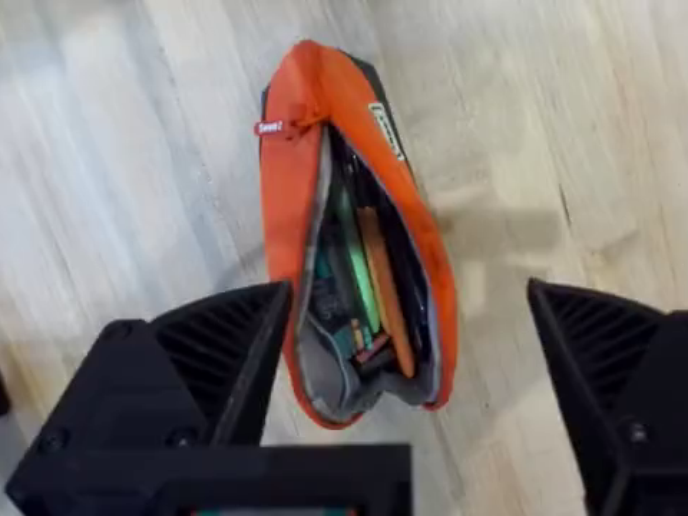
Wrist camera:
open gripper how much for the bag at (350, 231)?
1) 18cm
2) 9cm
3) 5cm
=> 2) 9cm
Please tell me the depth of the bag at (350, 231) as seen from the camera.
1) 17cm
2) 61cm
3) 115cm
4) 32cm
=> 4) 32cm
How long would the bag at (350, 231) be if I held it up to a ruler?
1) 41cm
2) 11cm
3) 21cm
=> 3) 21cm
